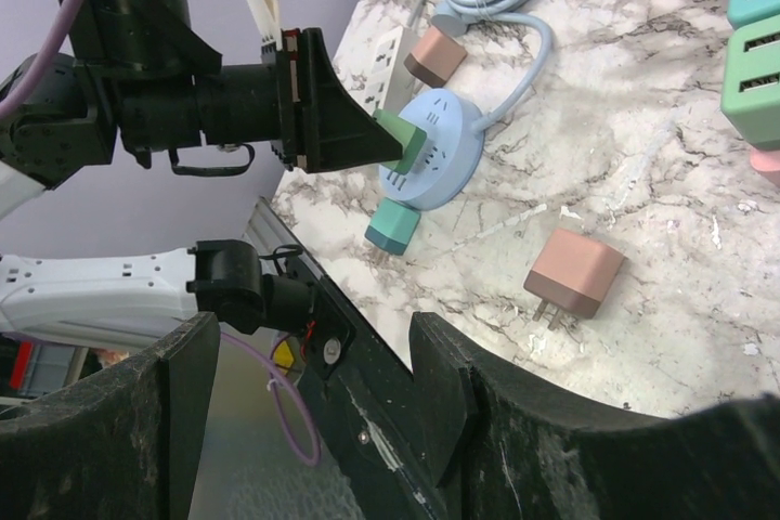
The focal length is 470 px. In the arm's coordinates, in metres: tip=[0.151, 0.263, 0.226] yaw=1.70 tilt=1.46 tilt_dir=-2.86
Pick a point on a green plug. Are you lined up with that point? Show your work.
Green plug: pixel (405, 132)
Where the gripper would land if lowered vertically: (637, 401)
Offset right in the image ≈ -0.083 m
Offset up in the image ≈ 0.230 m
Image right, in the arm's axes = (cos(yaw), sin(yaw)) = (cos(1.70), sin(1.70)) = (-0.129, 0.992)
Image up, in the arm's axes = (-sin(yaw), cos(yaw)) = (-0.992, -0.129)
Move = offset right × image right + offset up × image up = -0.083 × (-0.129, 0.992) + 0.230 × (-0.992, -0.129) = (-0.217, -0.112) m
New position = tip + move = (0.151, 0.263) + (-0.217, -0.112) = (-0.066, 0.151) m
Distance to move = √((-0.217)² + (-0.112)²) = 0.244 m
Lined up (within 0.02 m)? 0.244 ≥ 0.02, so no
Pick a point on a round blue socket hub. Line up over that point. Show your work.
Round blue socket hub: pixel (443, 114)
Where the gripper would land if lowered vertically: (637, 401)
Offset right in the image ≈ -0.067 m
Offset up in the image ≈ 0.258 m
Image right, in the arm's axes = (cos(yaw), sin(yaw)) = (cos(1.70), sin(1.70)) = (-0.129, 0.992)
Image up, in the arm's axes = (-sin(yaw), cos(yaw)) = (-0.992, -0.129)
Move = offset right × image right + offset up × image up = -0.067 × (-0.129, 0.992) + 0.258 × (-0.992, -0.129) = (-0.247, -0.100) m
New position = tip + move = (0.151, 0.263) + (-0.247, -0.100) = (-0.096, 0.163) m
Distance to move = √((-0.247)² + (-0.100)²) = 0.266 m
Lined up before the move (within 0.02 m)? 0.266 ≥ 0.02, so no
